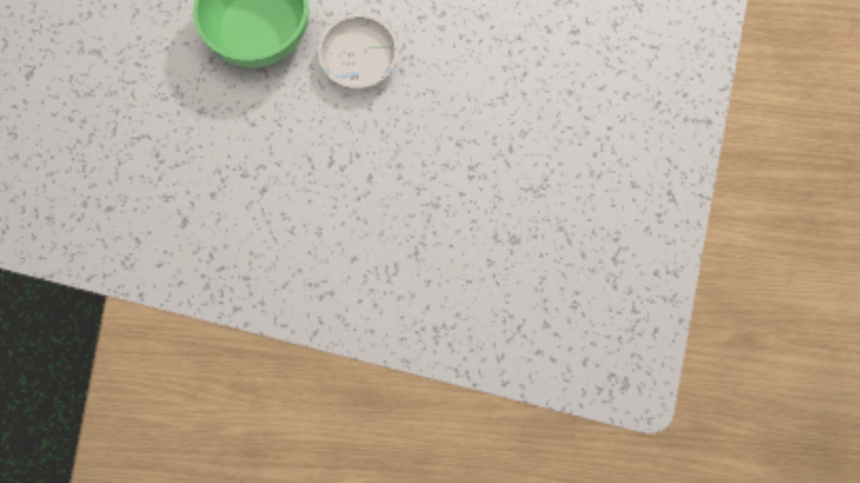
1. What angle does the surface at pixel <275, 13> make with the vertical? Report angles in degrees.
90
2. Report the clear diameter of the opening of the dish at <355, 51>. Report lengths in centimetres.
5.6
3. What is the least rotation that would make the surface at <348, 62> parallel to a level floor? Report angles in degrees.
0
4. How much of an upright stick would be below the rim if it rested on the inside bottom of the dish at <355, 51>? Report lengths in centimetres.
1.0
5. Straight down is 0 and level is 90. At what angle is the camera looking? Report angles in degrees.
14
